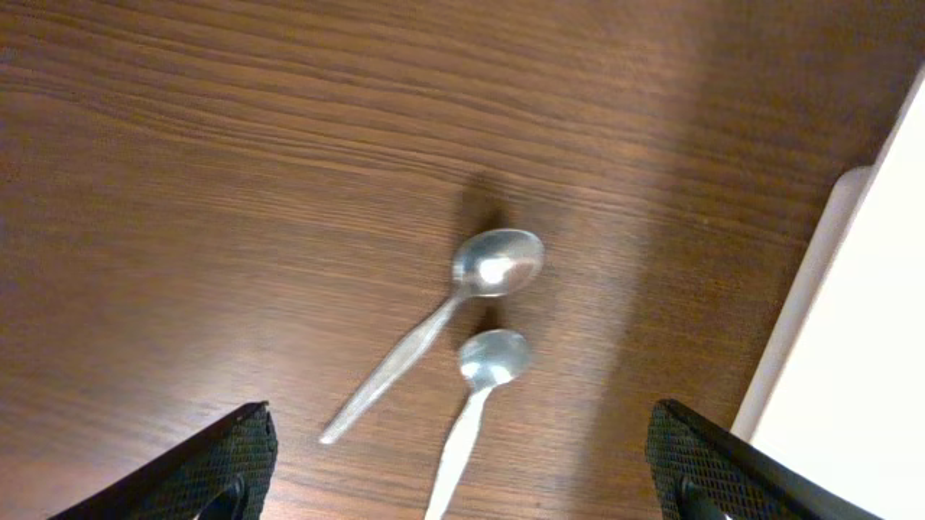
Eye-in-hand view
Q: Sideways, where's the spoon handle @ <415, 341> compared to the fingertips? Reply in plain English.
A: Something like 2.1cm left.
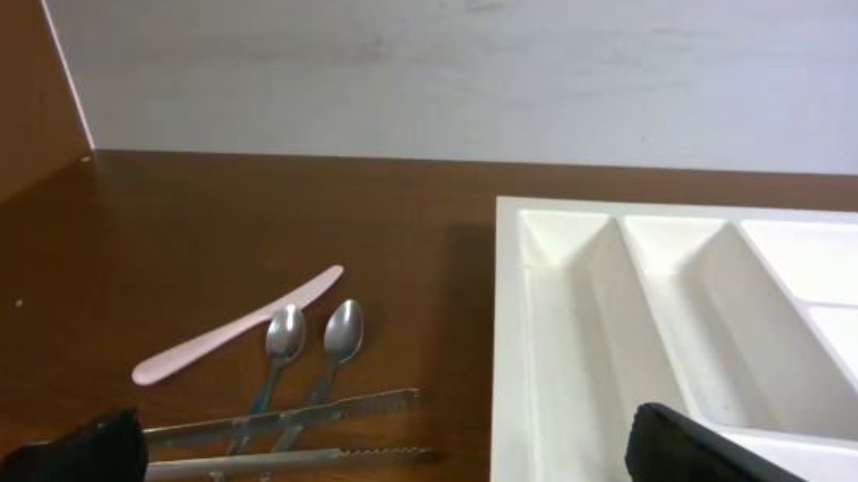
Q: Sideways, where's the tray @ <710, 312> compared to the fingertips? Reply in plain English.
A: Something like 23.5cm right.
